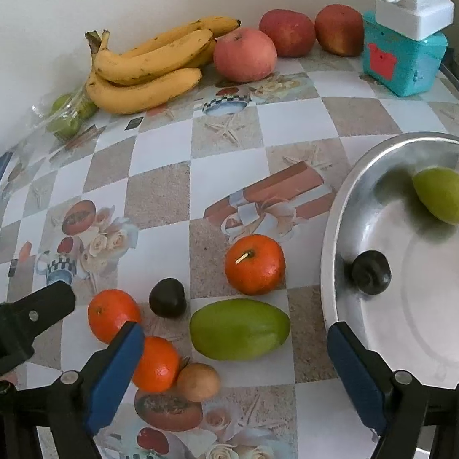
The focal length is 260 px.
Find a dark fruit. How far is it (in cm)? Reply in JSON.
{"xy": [167, 295], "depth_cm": 16.7}
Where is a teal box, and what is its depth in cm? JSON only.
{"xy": [404, 64], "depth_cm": 16.4}
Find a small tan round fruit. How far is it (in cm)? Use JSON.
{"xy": [198, 382], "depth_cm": 13.7}
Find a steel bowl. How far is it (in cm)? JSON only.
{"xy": [432, 323], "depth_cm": 13.3}
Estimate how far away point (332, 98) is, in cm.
21.8
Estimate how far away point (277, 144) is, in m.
0.209
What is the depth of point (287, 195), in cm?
19.0
